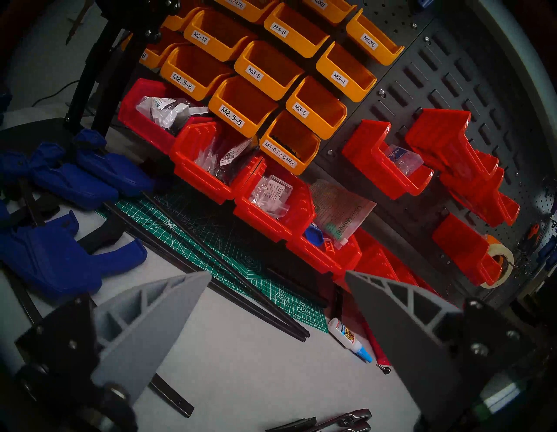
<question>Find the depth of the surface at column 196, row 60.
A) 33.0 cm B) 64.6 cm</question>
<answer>A</answer>
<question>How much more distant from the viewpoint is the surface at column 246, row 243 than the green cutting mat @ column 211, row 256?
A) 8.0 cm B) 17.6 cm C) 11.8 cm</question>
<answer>C</answer>
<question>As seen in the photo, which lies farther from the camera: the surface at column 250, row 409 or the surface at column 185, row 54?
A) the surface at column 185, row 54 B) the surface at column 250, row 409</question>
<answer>A</answer>
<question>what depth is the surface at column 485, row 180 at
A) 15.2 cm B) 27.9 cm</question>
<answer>B</answer>
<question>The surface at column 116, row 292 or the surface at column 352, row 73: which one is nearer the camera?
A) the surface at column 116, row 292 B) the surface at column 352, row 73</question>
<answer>A</answer>
